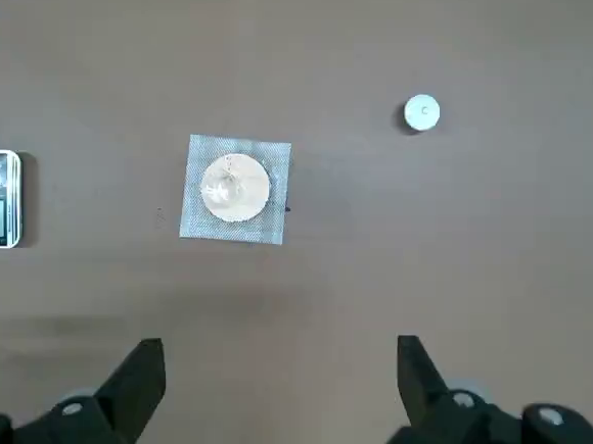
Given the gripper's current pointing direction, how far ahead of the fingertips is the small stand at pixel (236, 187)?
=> 33.0 cm.
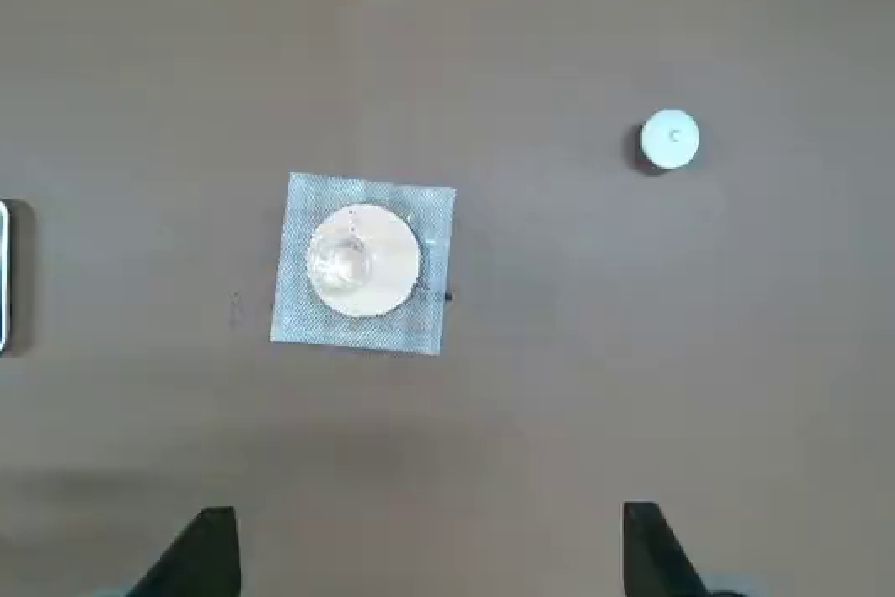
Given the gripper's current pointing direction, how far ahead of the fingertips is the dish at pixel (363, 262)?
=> 32.9 cm.
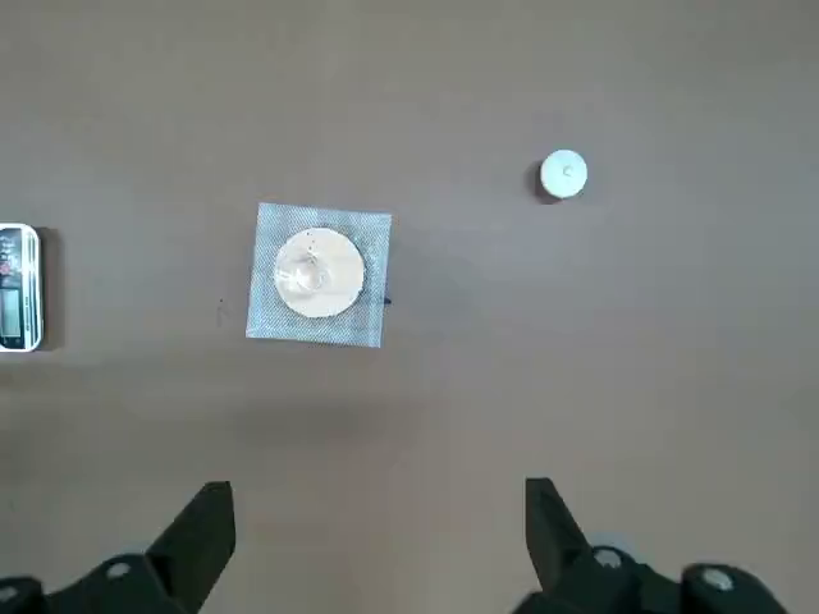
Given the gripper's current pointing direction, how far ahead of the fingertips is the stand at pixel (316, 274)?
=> 30.4 cm.
